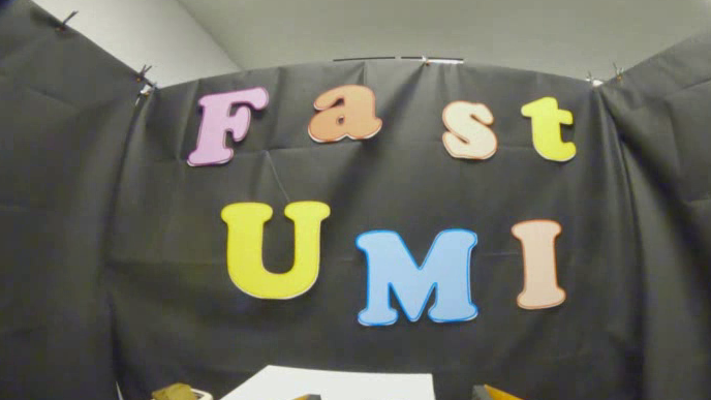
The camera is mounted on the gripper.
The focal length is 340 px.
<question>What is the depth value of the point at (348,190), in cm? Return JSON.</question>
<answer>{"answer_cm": 105.7}</answer>
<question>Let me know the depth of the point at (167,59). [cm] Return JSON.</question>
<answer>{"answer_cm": 224.8}</answer>
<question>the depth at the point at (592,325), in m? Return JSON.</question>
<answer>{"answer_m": 0.825}</answer>
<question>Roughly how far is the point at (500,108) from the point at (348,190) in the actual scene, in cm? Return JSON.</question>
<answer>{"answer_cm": 68.9}</answer>
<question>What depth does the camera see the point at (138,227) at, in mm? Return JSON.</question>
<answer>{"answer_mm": 1032}</answer>
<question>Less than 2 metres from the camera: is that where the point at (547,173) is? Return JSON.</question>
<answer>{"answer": true}</answer>
